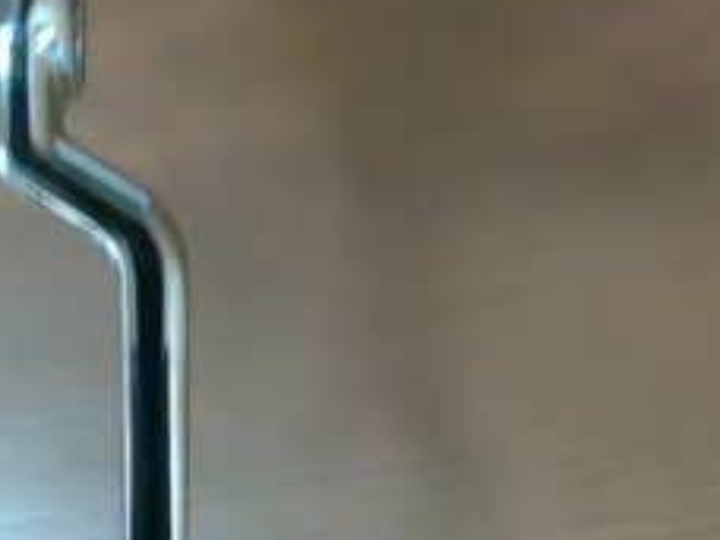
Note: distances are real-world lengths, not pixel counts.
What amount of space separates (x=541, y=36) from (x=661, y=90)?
0.027 m

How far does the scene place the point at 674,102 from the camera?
0.753ft

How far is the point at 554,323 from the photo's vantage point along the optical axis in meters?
0.228

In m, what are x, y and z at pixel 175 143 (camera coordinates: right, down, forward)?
(-0.039, -0.027, 0.216)

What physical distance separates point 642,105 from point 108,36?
11.0cm

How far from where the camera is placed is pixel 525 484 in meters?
0.228

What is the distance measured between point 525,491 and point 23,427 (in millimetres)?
109

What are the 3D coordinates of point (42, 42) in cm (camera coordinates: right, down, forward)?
(-2.3, -1.6, 7.2)

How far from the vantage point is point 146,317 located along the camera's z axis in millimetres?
76

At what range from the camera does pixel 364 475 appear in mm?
224

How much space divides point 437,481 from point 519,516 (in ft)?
0.063

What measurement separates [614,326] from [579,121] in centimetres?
4.3

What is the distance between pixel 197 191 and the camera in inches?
8.56

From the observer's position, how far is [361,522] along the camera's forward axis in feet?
0.735

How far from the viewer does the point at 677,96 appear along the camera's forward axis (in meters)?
0.230

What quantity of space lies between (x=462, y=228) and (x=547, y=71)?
3.6cm

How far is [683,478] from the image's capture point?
9.15 inches

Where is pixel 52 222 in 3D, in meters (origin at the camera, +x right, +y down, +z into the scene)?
(-0.066, -0.010, 0.213)
